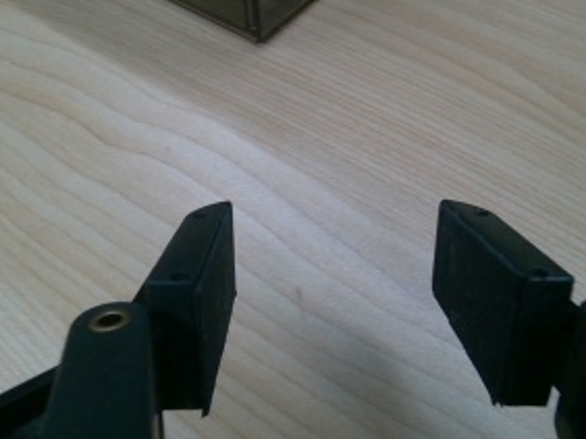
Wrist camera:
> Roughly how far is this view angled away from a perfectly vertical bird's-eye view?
29°
